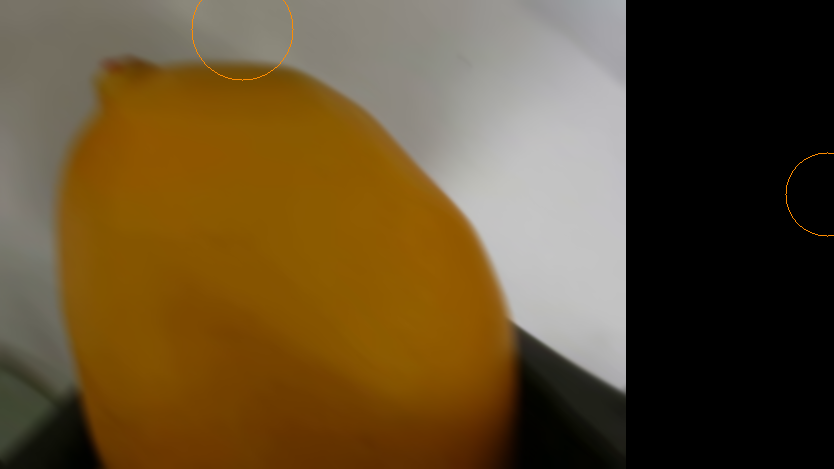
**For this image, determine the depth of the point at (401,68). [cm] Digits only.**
12.9

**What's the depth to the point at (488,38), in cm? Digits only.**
12.8

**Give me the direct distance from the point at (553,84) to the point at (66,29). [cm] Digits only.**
10.4

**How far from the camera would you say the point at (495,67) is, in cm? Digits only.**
12.9

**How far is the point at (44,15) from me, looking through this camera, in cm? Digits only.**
12.5

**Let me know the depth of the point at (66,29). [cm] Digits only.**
12.6

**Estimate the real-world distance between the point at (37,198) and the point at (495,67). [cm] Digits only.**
10.5

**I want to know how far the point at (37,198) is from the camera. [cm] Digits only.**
13.5

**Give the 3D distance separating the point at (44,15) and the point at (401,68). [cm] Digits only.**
7.6

